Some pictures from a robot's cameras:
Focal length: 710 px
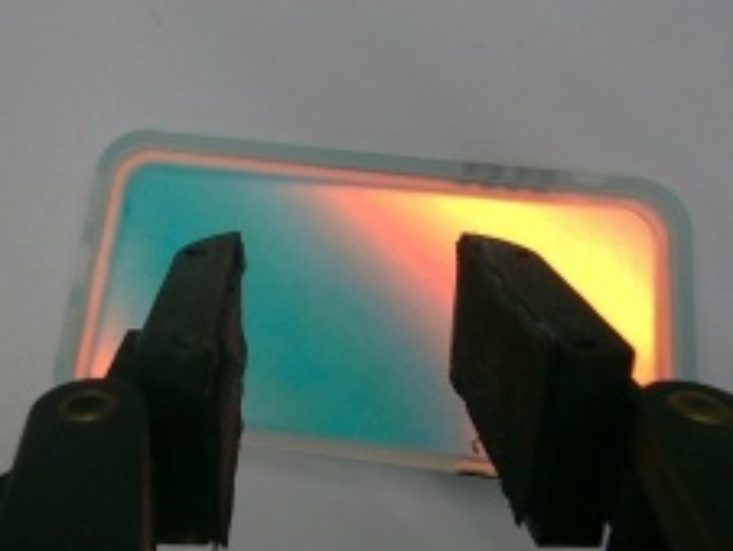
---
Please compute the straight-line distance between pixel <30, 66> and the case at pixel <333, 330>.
About 4.5 inches.
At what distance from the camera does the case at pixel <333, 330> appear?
About 6.9 inches.
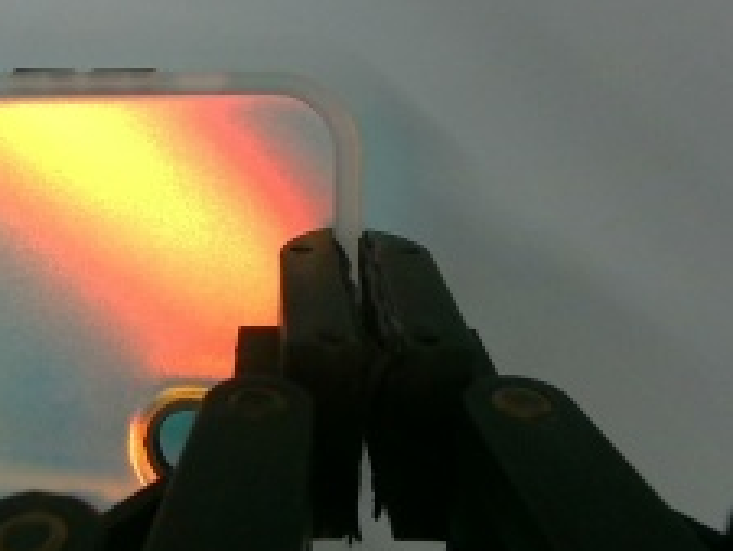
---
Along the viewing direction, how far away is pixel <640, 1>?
About 5.1 inches.
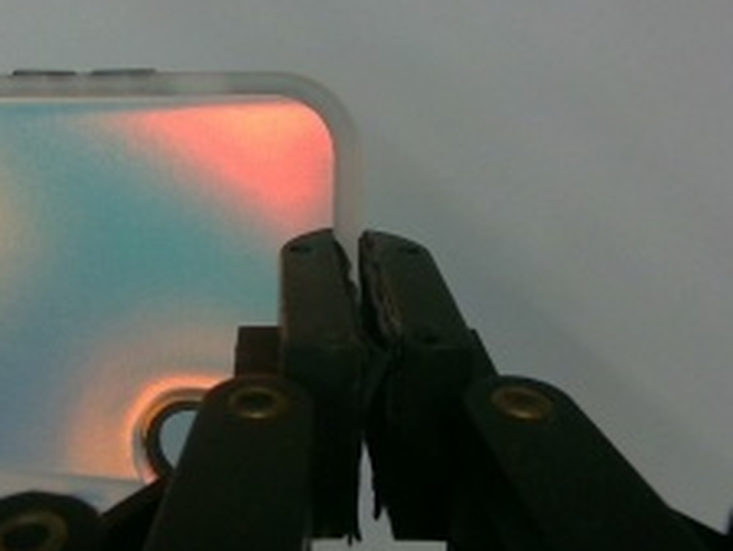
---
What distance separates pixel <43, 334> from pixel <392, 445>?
About 2.4 inches.
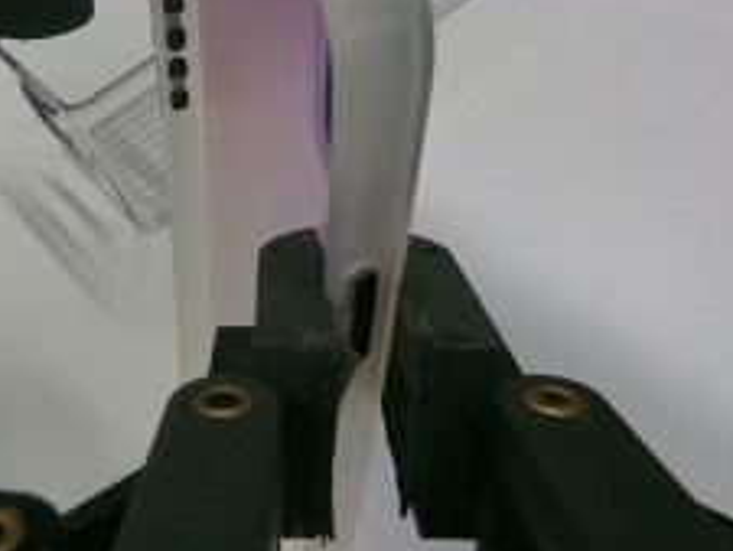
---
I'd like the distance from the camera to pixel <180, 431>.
About 2.5 inches.
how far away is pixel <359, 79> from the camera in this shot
About 2.7 inches.
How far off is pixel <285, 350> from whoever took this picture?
About 2.9 inches.
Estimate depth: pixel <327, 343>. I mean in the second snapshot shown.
About 2.9 inches.
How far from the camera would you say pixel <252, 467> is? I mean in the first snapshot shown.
About 6.6 inches.
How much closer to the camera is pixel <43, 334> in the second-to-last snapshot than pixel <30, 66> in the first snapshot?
3.5 inches.
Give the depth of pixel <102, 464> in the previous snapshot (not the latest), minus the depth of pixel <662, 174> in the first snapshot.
-3.4 inches.
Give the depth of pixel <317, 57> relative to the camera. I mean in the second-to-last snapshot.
About 8.0 inches.
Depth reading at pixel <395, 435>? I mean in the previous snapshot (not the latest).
About 2.6 inches.
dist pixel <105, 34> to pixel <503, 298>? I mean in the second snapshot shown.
About 3.5 inches.
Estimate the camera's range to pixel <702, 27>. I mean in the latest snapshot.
About 13.0 inches.
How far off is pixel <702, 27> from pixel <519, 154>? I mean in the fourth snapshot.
About 4.3 inches.
